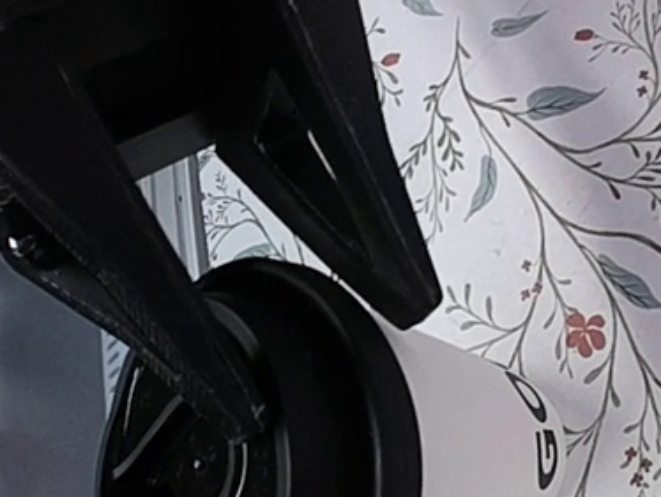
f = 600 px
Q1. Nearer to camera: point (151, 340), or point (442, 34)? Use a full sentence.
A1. Comparing how far point (151, 340) and point (442, 34) are from the camera, the nearer is point (151, 340).

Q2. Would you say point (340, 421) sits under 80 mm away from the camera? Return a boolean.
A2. false

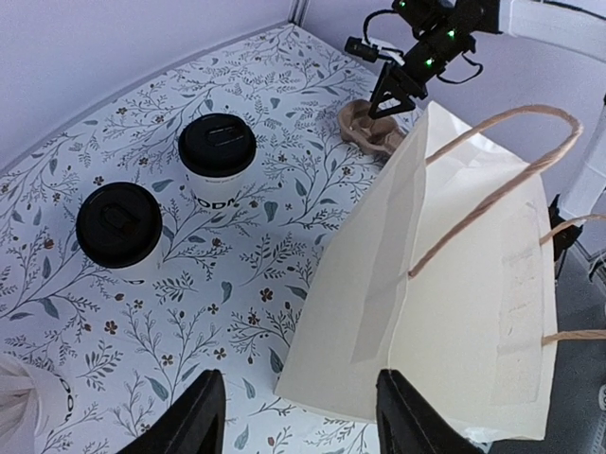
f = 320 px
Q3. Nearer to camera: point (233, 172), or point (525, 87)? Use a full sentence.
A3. Comparing how far point (233, 172) and point (525, 87) are from the camera, the nearer is point (233, 172).

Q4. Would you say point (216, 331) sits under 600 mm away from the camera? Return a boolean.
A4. true

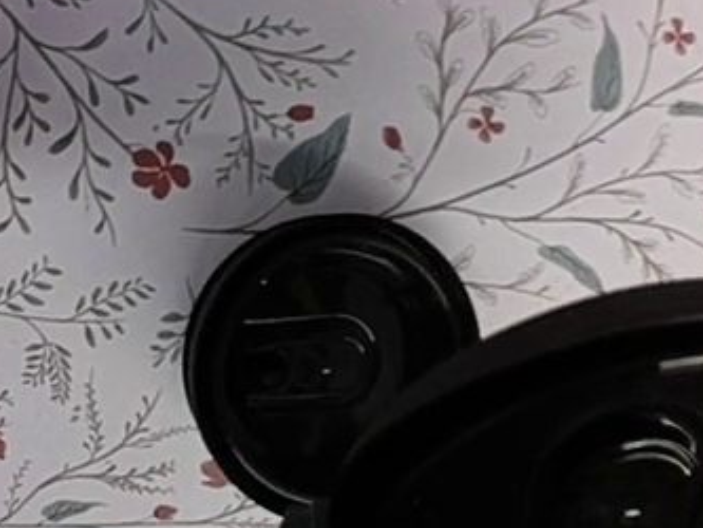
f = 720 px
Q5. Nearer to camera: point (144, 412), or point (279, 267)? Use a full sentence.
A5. Comparing how far point (144, 412) and point (279, 267) are from the camera, the nearer is point (279, 267).

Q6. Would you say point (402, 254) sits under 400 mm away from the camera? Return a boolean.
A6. true

